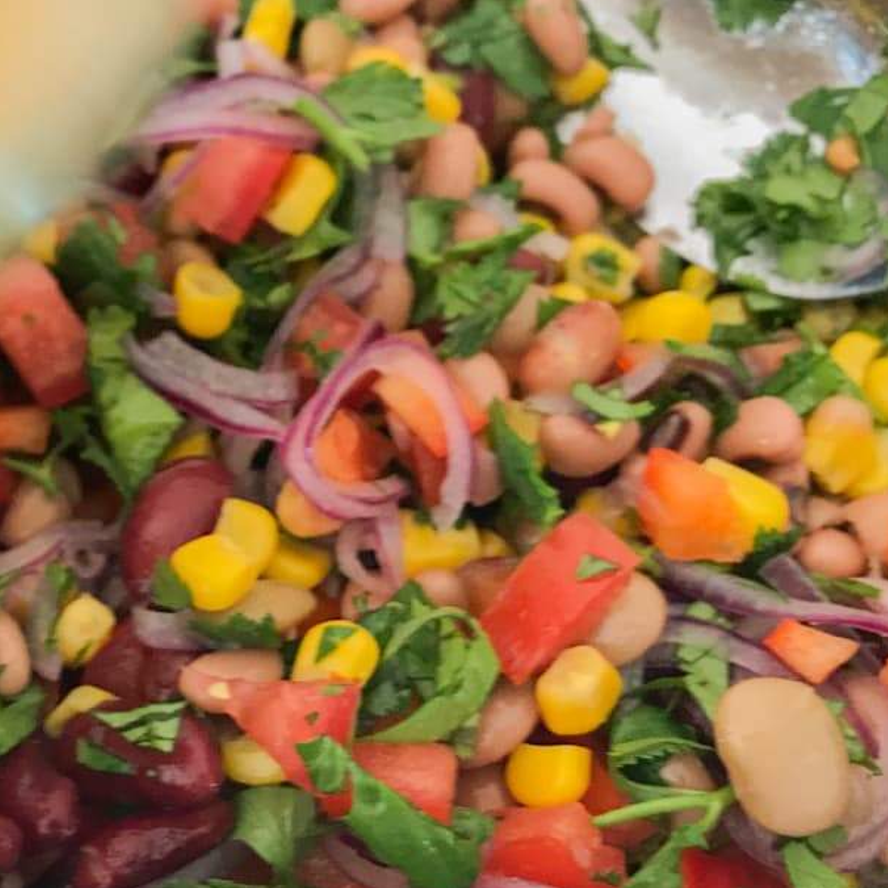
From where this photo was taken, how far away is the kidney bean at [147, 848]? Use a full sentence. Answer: Relative to the camera, the kidney bean at [147, 848] sits at a depth of 0.240 m.
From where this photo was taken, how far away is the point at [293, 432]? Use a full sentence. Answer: Relative to the camera, the point at [293, 432] sits at a depth of 0.267 m.
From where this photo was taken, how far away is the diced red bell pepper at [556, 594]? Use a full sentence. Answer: Relative to the camera, the diced red bell pepper at [556, 594] sits at a depth of 0.255 m.
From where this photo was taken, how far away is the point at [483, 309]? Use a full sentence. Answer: Relative to the camera, the point at [483, 309] sits at a depth of 0.281 m.
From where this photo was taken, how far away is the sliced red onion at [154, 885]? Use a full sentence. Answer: Relative to the camera, the sliced red onion at [154, 885] sits at a depth of 0.242 m.
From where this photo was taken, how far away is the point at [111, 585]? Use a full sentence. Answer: Relative to the camera, the point at [111, 585] sits at a depth of 0.263 m.
